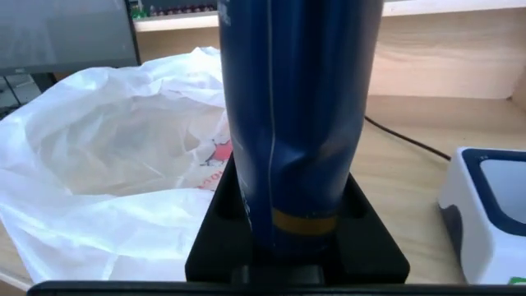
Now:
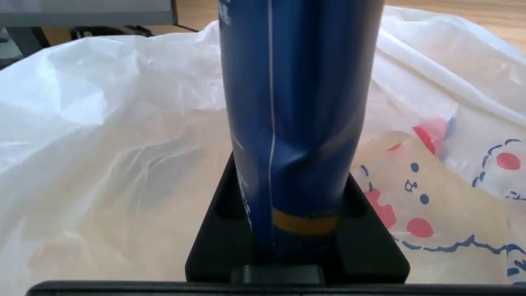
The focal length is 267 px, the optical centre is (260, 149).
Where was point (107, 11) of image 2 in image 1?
[97, 60]
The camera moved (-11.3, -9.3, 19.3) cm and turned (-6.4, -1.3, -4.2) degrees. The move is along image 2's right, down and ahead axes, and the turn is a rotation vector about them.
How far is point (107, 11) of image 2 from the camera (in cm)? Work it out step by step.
Same point in image 1: (97, 60)
Lens distortion: small
With the camera's turn undone = (97, 60) rotated by (6.4, 1.3, 4.2) degrees = (106, 15)
Parallax in y = 15 - 11 = 4 px, too small to triangulate
Depth ≈ 30.4 cm
